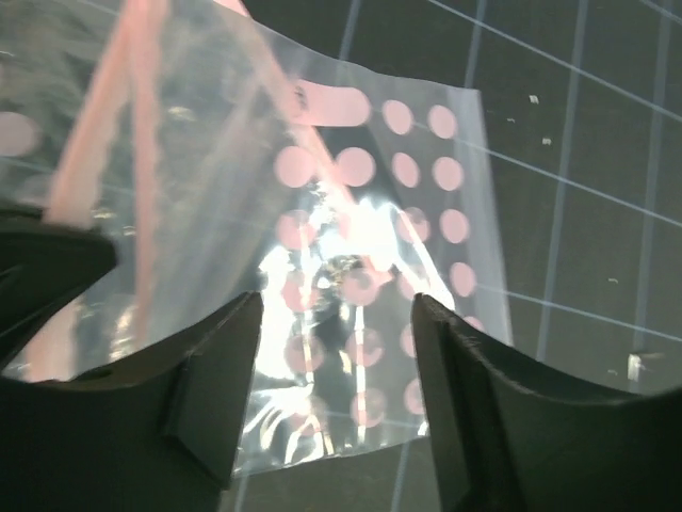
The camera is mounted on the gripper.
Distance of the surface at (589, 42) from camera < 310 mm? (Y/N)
N

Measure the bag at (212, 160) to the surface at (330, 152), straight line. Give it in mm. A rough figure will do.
79 mm

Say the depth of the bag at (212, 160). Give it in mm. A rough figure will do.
264 mm

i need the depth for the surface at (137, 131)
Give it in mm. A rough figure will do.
251 mm

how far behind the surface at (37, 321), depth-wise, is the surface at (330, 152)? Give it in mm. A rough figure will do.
159 mm

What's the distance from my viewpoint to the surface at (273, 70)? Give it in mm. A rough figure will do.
281 mm

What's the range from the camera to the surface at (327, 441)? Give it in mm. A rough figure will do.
270 mm

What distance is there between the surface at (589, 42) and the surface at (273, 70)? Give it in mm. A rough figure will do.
303 mm

